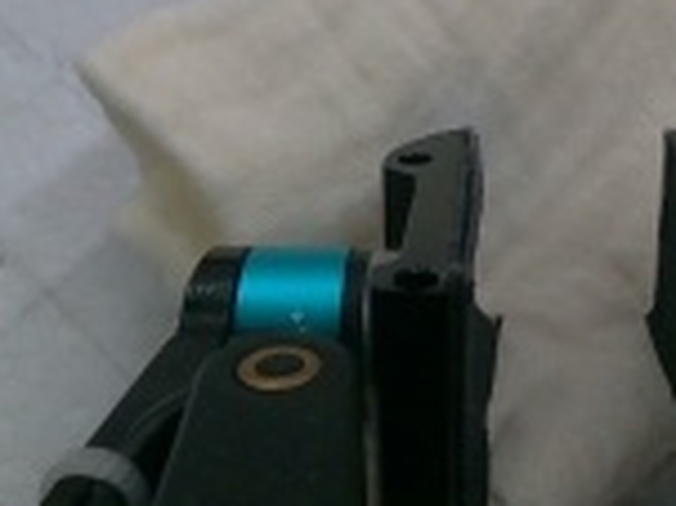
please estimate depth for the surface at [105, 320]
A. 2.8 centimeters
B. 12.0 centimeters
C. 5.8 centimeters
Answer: B
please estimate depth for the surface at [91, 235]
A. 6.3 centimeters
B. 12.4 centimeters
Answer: B
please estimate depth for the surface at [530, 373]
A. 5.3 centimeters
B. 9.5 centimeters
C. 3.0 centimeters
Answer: B
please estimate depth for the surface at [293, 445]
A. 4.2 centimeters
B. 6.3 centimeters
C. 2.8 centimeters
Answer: B
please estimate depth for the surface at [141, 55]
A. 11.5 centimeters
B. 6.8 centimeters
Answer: A
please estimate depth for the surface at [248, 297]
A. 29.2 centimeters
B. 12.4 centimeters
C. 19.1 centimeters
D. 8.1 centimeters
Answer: D
